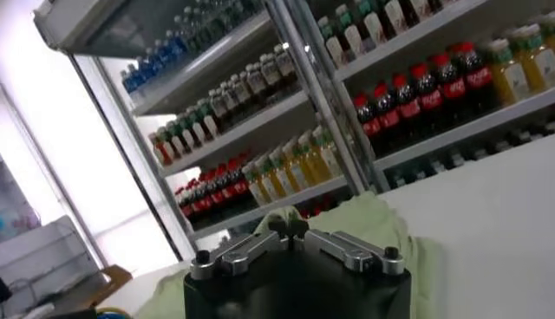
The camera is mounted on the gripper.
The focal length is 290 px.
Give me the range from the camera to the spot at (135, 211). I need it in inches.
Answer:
99.6 in
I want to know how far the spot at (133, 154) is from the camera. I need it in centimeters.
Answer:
236.0 cm
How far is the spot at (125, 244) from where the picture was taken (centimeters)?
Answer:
268.8 cm
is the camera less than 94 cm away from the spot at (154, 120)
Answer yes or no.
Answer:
no
